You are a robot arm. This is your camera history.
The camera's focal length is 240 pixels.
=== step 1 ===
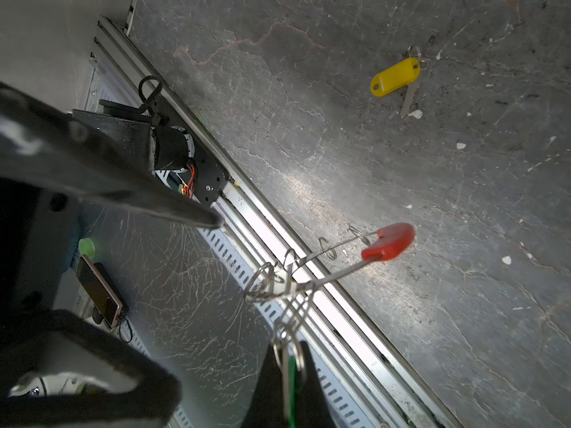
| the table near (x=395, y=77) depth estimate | 24.7 cm |
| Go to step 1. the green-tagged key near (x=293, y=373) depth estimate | 7.0 cm |
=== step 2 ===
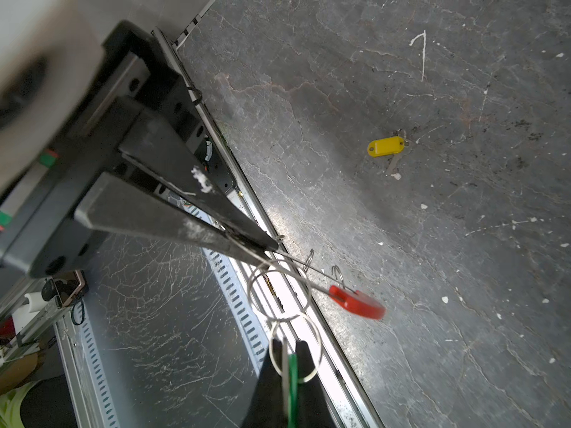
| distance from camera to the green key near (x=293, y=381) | 6.9 cm |
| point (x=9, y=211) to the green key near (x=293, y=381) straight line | 10.9 cm |
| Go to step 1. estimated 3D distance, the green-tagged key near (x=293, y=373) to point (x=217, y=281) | 37.1 cm |
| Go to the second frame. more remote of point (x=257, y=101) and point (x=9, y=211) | point (x=257, y=101) |
